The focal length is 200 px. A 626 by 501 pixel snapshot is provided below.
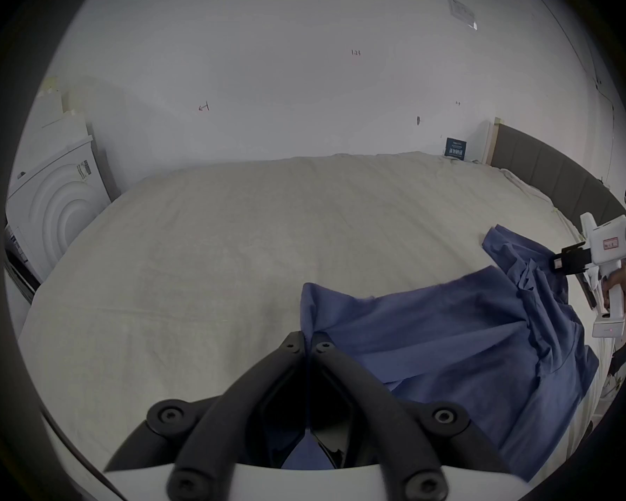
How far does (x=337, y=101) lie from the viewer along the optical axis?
26.88 inches

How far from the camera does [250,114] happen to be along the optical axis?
2.190 feet

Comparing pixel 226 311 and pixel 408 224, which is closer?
pixel 226 311

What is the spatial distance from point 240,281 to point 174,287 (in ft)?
0.34

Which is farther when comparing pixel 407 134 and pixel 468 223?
pixel 407 134

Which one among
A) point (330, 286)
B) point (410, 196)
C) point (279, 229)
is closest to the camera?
point (330, 286)

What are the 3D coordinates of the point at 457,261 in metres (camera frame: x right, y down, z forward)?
(0.242, 0.020, 0.279)

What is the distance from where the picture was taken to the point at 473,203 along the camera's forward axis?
440 mm

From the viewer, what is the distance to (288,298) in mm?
238

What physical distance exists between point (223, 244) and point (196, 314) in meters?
0.14

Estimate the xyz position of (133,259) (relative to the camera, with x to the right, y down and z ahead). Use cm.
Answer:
(-34.2, 2.0, 27.9)

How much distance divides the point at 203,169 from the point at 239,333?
2.356 feet

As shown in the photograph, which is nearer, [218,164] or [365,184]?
[365,184]

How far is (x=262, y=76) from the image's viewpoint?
570mm

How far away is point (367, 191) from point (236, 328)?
0.41 meters

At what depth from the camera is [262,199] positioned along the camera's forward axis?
1.429 feet

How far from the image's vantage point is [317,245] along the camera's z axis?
0.31m

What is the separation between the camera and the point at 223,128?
26.82 inches

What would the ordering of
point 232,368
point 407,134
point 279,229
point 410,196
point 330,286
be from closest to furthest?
1. point 232,368
2. point 330,286
3. point 279,229
4. point 410,196
5. point 407,134

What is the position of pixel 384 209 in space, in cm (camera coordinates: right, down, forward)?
(14.9, -8.4, 39.5)

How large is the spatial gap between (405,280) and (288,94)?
80.3 centimetres

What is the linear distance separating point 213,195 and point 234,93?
50.6 centimetres

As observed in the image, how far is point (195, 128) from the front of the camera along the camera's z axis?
652mm
